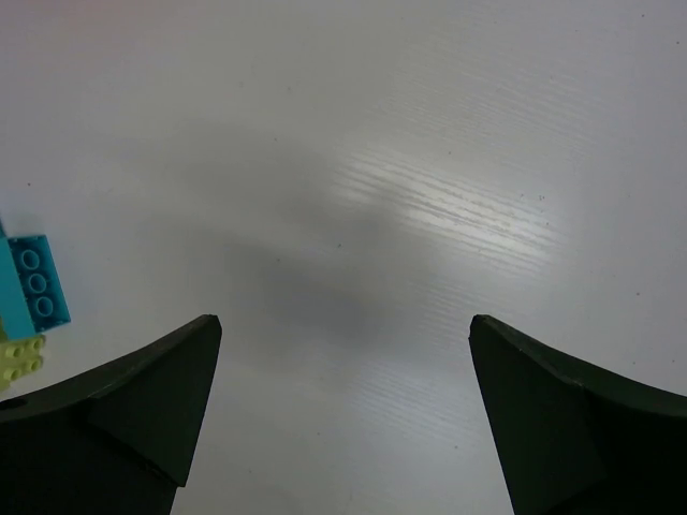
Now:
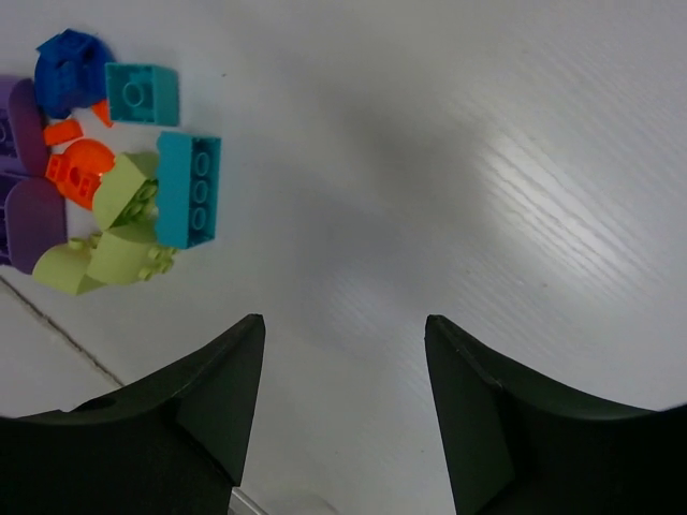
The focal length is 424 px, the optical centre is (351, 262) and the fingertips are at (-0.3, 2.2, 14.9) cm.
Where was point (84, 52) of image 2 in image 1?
out of view
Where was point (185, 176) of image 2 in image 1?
[13, 274]
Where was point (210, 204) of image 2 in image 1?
[54, 292]
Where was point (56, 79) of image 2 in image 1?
out of view
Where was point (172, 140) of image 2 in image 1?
out of view
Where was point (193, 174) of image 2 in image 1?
[21, 269]
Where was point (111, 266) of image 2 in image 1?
out of view
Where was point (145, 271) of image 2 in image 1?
[9, 372]
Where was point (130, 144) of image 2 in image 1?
out of view
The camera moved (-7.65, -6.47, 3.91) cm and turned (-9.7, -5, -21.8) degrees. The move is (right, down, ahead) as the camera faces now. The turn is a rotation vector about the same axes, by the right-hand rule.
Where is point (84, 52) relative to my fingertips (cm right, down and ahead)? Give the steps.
Same point in image 1: out of view, so can't triangulate
Depth by eye ~ 24.2 cm
Right of the camera ~ -15.5 cm
Down from the camera ~ -12.2 cm
Offset = (right, down, depth) - fingertips = (-15.5, -12.2, 24.2) - (-0.3, 2.2, 14.9) = (-15.2, -14.4, 9.3) cm
Is that point where the fingertips would close? no
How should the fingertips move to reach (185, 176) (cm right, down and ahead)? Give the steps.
Same point in image 1: (13, 274)
Lens distortion: small
With the camera's turn undone = (13, 274) rotated by (9.7, 5, 21.8) degrees = (91, 88)
Shift in x = 91 - 185 = -94 px
Pixels from centre = 91 - 351 = -260 px
Depth = (focal length * move right - pixels from centre * move ahead) / shift = (424 * (-7.65) - (-260) * 3.91) / (-94) = (-3243.6 - (-1016.6)) / (-94) = -2227 / (-94) = 23.7 cm
Right of the camera = (x - centre x) * depth / focal length = (185 - 351) * 23.7 / 424 = -9.3 cm
Down from the camera = (y - centre y) * depth / focal length = (176 - 262) * 23.7 / 424 = -4.8 cm
Offset = (right, down, depth) - fingertips = (-9.3, -4.8, 23.7) - (-0.3, 2.2, 14.9) = (-9.0, -7.0, 8.8) cm
Is that point where the fingertips would close? no
